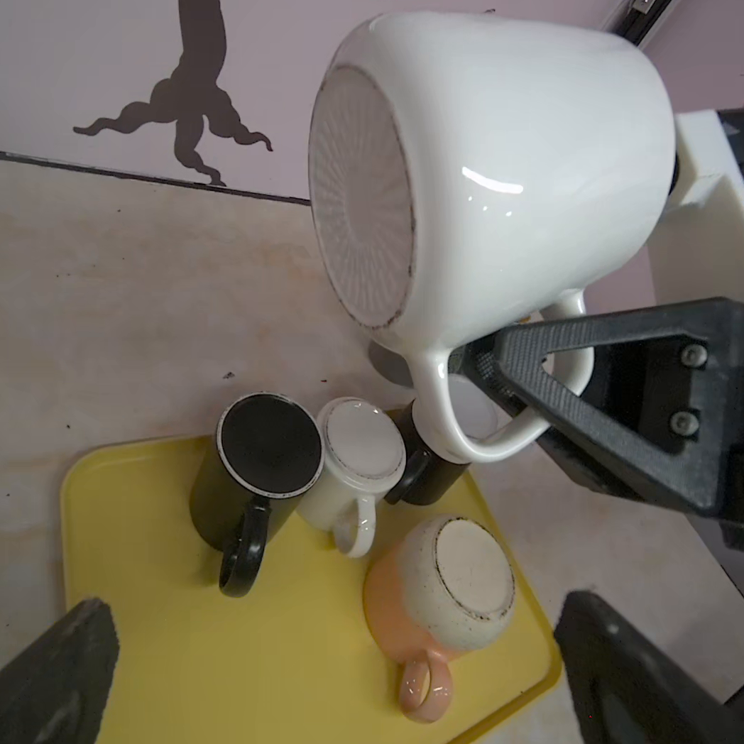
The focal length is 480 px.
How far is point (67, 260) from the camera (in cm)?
48.4
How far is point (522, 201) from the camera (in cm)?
11.9
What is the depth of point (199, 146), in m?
0.651
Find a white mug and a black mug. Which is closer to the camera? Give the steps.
White mug: at (494, 141), depth ≈ 11.4 cm
Black mug: at (263, 461), depth ≈ 32.4 cm
Comparison: 11.4 < 32.4
Answer: white mug
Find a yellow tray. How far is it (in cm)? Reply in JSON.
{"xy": [253, 701], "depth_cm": 32.1}
